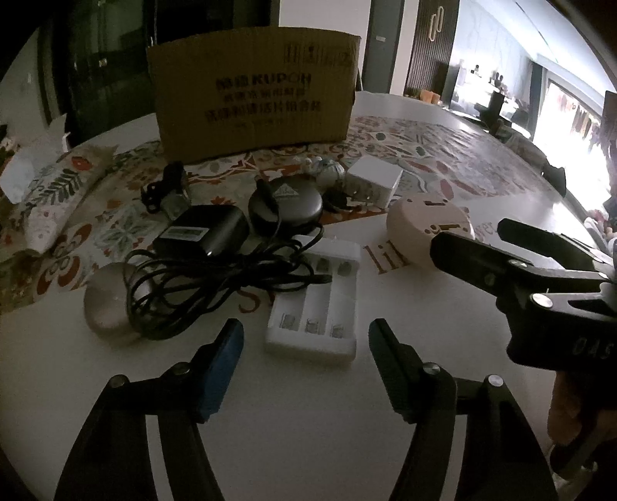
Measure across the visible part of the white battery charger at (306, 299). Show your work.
True size ~ 4.6 cm
Edge pixels: (274, 298), (356, 303)
Size in pixels = sqrt((356 - 274)**2 + (303 - 298)**2) = 82 px
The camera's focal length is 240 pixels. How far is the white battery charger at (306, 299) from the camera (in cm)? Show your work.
Depth = focal length * true size / size in pixels = 240 * 4.6 / 82 = 13.5 cm
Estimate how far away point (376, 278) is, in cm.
15.3
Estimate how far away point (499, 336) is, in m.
0.13
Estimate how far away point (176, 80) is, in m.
0.15
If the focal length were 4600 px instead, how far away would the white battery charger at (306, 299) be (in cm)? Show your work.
Depth = focal length * true size / size in pixels = 4600 * 4.6 / 82 = 258.0 cm
